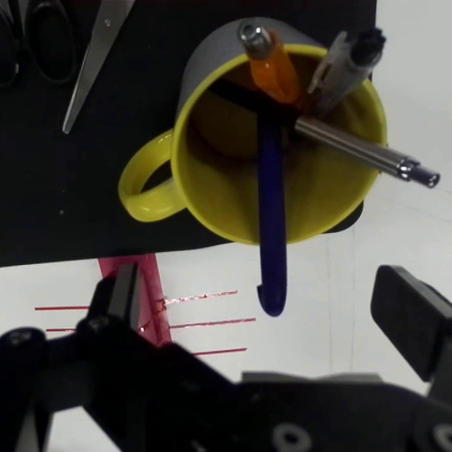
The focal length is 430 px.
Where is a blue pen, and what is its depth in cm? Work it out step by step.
Position in the image: (270, 137)
Edge pixels: (272, 120), (272, 316)
Size in the image = 316 − 120 = 196 px
Actual size ≈ 8.7 cm
Distance from the camera = focal length × actual size ÷ size in the image = 430 × 8.7 ÷ 196 = 19.1 cm
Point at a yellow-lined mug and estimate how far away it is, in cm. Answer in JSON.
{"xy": [209, 143], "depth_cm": 25.6}
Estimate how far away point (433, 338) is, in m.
0.121
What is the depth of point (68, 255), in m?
0.319
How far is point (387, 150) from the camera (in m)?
0.154
